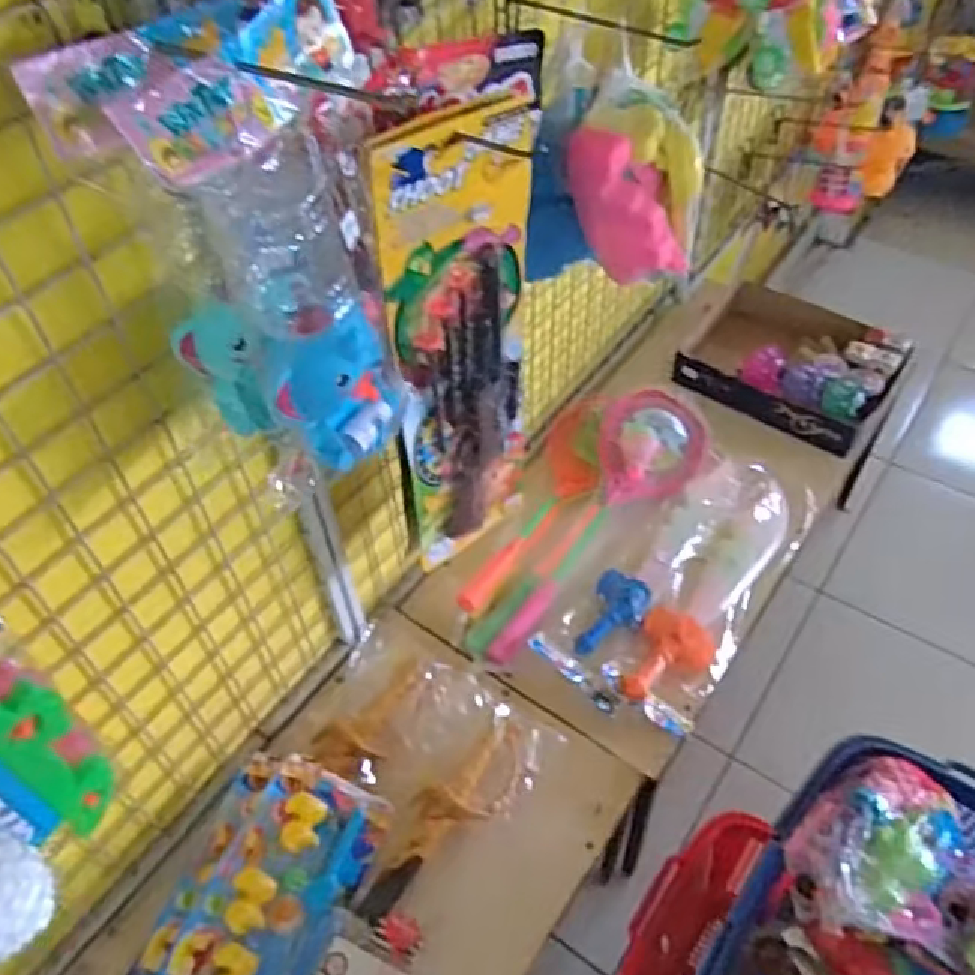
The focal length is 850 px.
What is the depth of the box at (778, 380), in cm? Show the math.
Opposite edges: (706, 325), (881, 404)
True size ≈ 31.3 cm
Size in pixels = √((881 - 706)² + (404 - 325)²) = 192 px
Distance from the camera = focal length × true size / size in pixels = 850 × 31.3 / 192 = 138.6 cm
